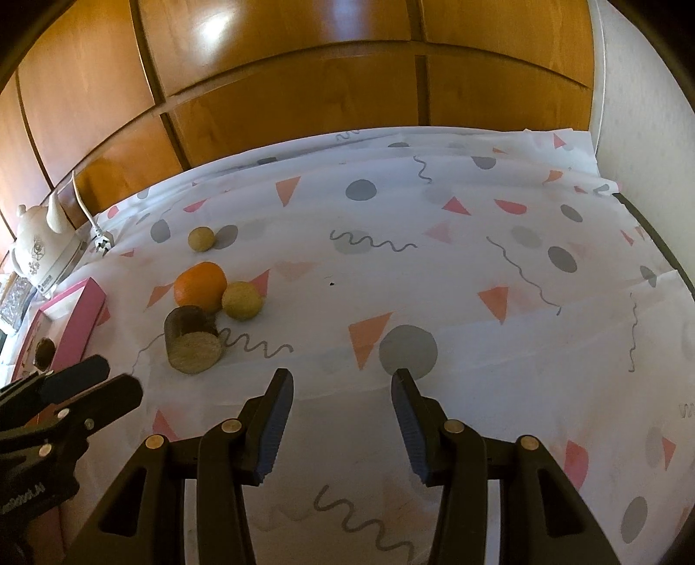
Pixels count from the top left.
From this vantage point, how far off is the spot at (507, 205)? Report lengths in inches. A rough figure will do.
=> 8 inches
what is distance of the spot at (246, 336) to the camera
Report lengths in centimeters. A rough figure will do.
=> 16 centimeters
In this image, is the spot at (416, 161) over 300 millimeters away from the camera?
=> No
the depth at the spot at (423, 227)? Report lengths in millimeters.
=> 202 millimeters
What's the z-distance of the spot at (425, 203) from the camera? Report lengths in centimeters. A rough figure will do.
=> 22 centimeters
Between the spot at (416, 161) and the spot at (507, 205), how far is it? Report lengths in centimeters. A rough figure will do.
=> 10 centimeters
